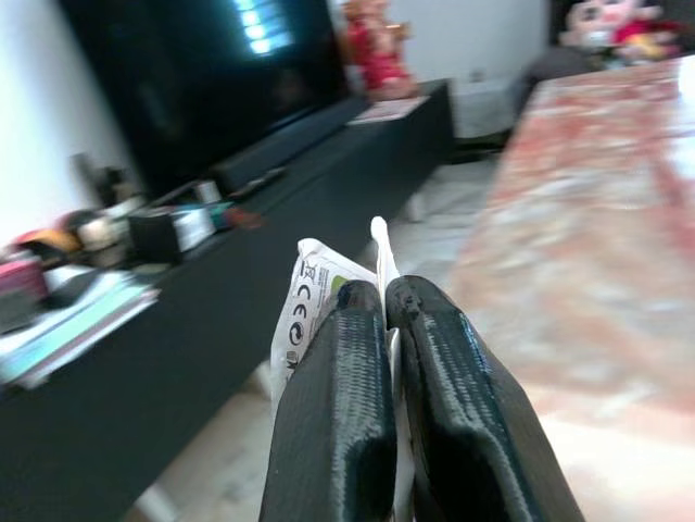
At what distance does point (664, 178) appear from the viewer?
1.170 feet

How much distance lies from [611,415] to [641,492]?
35 mm

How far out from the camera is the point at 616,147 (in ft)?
1.419

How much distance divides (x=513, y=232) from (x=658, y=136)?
8.72 inches

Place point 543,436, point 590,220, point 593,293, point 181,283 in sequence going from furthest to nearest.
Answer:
point 181,283, point 590,220, point 593,293, point 543,436

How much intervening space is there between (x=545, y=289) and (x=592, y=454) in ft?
0.383

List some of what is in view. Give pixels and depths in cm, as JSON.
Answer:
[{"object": "crumpled white paper wrapper", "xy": [316, 294], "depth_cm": 10.5}]

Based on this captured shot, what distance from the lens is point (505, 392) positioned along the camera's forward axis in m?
0.062

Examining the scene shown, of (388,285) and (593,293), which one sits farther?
(593,293)

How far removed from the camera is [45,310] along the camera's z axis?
686 mm

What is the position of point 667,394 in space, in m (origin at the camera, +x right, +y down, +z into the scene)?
(0.142, 0.061, 0.193)

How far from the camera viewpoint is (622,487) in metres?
0.165

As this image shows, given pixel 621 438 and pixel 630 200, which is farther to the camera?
pixel 630 200

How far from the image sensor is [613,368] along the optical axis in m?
0.212

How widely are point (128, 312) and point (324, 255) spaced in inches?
27.84

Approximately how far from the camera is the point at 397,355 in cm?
7.5

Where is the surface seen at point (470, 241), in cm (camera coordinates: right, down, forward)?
(9.5, -1.3, 34.8)

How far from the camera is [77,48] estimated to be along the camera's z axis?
2.776 ft
